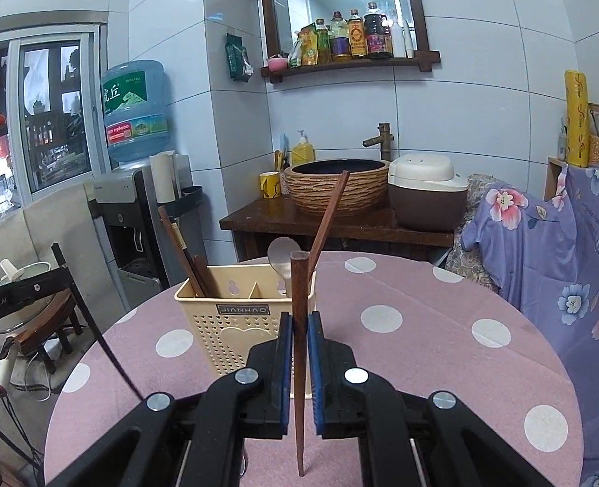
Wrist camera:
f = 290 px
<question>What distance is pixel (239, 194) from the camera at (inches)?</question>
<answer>Approximately 44.9 inches.</answer>
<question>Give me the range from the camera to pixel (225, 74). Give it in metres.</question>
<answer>Looks like 0.949 metres.</answer>
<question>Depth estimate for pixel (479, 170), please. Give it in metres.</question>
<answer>Its depth is about 1.001 metres.</answer>
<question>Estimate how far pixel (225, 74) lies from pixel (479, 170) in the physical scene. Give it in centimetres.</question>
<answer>I'd say 110.5 centimetres.</answer>
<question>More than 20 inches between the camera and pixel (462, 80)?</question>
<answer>Yes.</answer>
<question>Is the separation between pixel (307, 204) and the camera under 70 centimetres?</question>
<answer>No.</answer>
